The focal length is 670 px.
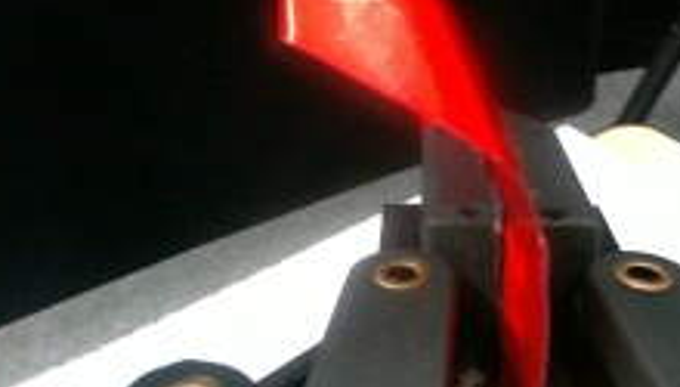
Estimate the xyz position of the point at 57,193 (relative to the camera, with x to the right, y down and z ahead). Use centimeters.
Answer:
(-44.4, -0.3, 112.6)

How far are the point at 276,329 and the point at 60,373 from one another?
123 millimetres

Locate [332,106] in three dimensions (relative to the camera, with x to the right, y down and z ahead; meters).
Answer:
(-0.010, -0.152, 1.169)

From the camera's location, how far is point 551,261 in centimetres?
7.7

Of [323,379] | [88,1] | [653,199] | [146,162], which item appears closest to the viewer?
[323,379]

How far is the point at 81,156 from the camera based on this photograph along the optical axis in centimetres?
110.2

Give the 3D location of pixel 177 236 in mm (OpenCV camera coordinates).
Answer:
(-281, 73, 1236)

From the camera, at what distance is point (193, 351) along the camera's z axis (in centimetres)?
37.3

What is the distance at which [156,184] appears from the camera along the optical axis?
3.826ft

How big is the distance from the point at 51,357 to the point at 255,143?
650mm

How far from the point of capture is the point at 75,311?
1.534 meters

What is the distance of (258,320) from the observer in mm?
377

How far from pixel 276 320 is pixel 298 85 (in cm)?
79.8

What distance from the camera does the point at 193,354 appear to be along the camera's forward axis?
14.59 inches

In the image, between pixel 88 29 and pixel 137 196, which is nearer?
pixel 88 29

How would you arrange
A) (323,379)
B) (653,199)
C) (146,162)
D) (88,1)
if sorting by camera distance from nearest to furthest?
(323,379) < (653,199) < (88,1) < (146,162)

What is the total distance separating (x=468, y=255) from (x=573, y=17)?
1.231m

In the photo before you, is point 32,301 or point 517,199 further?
point 32,301

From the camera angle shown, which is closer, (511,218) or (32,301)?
(511,218)

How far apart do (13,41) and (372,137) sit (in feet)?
1.905

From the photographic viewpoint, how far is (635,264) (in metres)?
0.071

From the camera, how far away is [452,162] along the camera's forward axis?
9.2 centimetres

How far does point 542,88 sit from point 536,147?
1.224 metres
